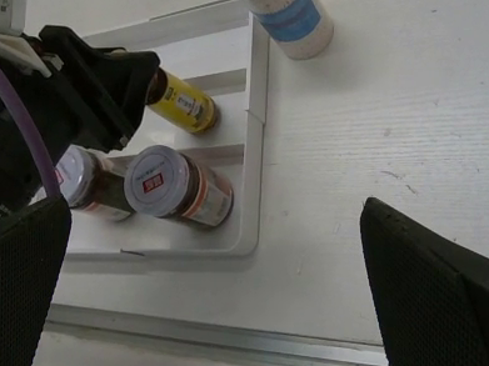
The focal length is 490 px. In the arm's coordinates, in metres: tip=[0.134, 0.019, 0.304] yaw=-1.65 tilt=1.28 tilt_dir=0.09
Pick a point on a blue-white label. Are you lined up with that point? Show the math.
Blue-white label: at (297, 21)
Where the gripper would land, going straight down: (397, 287)
Error right in the image ≈ -0.053 m
Error up in the image ≈ 0.230 m
Image right, in the arm's axes = (cos(yaw), sin(yaw)) = (cos(-1.65), sin(-1.65)) = (-0.079, -0.997)
Image up, in the arm's axes = (-sin(yaw), cos(yaw)) = (0.997, -0.079)
Move = error right × image right + error up × image up = -0.053 × (-0.079, -0.997) + 0.230 × (0.997, -0.079) = (0.233, 0.035) m
Goal = tip + move = (0.134, 0.019) + (0.233, 0.035) = (0.367, 0.054) m
Distance to move = √(0.233² + 0.035²) = 0.236 m
Lined up (within 0.02 m)? 0.236 ≥ 0.02, so no
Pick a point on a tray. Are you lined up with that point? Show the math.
Tray: at (213, 46)
Where the gripper would land, going straight down: (397, 287)
Error right in the image ≈ -0.174 m
Error up in the image ≈ 0.270 m
Image right, in the arm's axes = (cos(yaw), sin(yaw)) = (cos(-1.65), sin(-1.65)) = (-0.079, -0.997)
Image up, in the arm's axes = (-sin(yaw), cos(yaw)) = (0.997, -0.079)
Move = error right × image right + error up × image up = -0.174 × (-0.079, -0.997) + 0.270 × (0.997, -0.079) = (0.283, 0.152) m
Goal = tip + move = (0.134, 0.019) + (0.283, 0.152) = (0.417, 0.171) m
Distance to move = √(0.283² + 0.152²) = 0.321 m
Lined up (within 0.02 m)? 0.321 ≥ 0.02, so no
